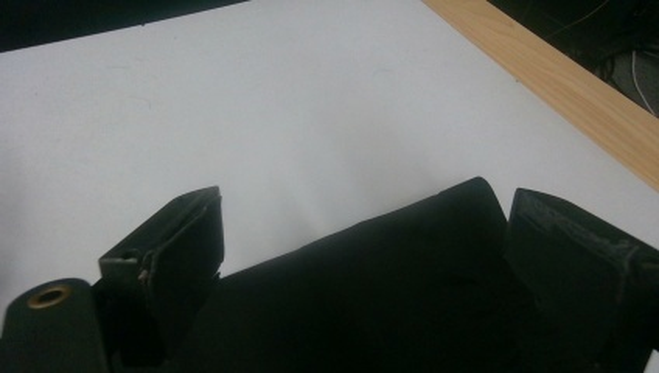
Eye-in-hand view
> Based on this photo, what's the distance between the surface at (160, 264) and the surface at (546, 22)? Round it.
Just about 148 cm.
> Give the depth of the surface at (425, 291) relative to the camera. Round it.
It's roughly 16 cm from the lens.
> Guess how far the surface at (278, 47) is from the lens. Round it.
The depth is 28 cm.
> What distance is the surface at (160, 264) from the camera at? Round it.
The depth is 6 cm.
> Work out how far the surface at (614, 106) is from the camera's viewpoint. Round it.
Close to 28 cm.
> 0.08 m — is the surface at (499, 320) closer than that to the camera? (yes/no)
No.
